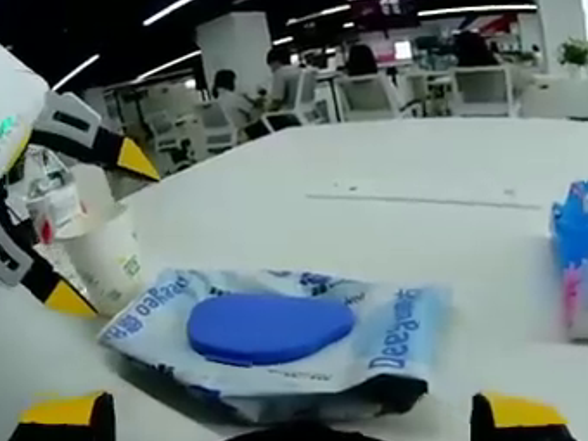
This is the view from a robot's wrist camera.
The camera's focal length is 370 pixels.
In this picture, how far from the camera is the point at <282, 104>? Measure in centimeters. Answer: 271.2 cm.
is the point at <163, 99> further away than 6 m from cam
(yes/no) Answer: No.
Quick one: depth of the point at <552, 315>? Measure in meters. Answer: 0.187 m.
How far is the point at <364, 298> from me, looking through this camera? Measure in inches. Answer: 9.0 in.
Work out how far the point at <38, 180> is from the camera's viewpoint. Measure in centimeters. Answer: 30.0 cm.
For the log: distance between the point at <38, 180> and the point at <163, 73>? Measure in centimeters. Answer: 498.4 cm.
